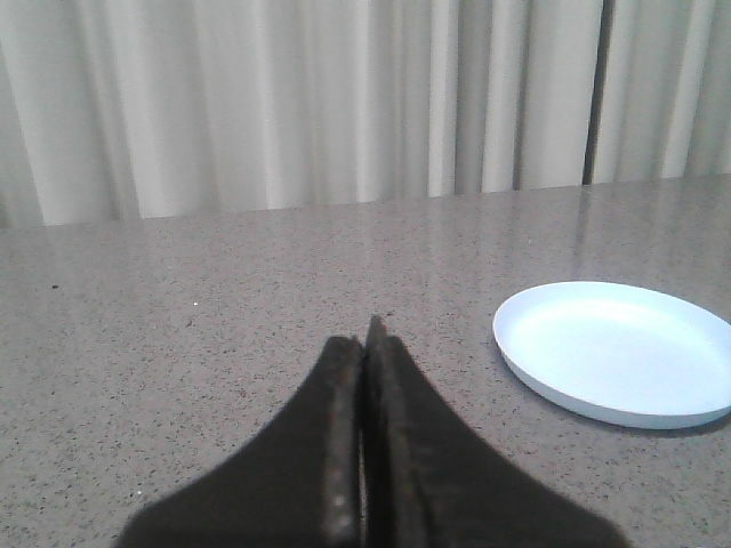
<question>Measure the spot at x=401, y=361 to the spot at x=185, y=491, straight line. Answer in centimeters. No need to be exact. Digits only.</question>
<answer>5</answer>
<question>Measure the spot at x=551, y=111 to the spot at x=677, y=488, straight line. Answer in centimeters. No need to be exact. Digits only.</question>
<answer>63</answer>
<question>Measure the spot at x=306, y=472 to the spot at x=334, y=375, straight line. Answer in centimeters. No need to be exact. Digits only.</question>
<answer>3</answer>
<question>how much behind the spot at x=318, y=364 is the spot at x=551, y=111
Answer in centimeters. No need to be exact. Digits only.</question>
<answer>73</answer>
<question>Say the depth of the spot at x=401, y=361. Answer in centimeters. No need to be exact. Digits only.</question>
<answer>11</answer>
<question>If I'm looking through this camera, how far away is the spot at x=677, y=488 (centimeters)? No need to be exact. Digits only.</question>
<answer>32</answer>
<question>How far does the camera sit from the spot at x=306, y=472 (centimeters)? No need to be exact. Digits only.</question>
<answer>7</answer>
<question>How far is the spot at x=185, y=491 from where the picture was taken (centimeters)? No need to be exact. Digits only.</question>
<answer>6</answer>
